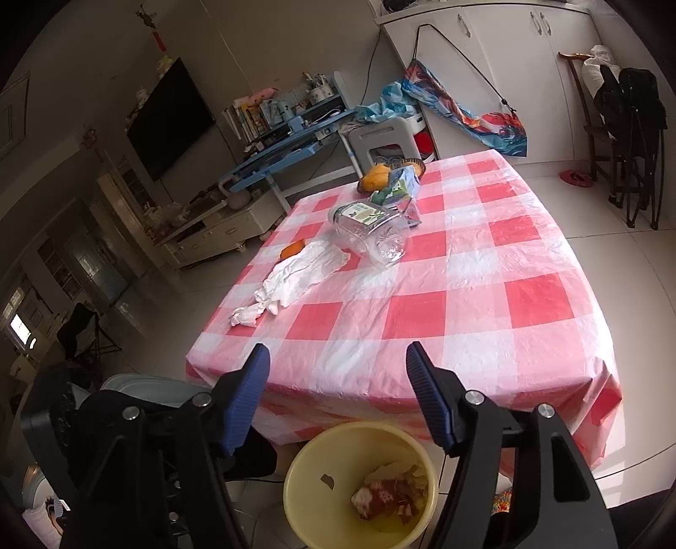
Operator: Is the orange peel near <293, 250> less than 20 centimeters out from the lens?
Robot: No
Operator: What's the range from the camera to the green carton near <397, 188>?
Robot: The depth is 32.1 centimeters.
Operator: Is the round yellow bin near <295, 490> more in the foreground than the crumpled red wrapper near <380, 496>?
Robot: Yes
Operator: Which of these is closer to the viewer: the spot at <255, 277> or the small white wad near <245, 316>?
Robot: The small white wad near <245, 316> is closer to the camera.
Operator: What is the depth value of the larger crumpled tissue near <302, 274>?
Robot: Around 36.3 centimeters.
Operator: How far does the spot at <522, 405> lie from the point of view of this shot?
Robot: 14.0 centimeters or so.
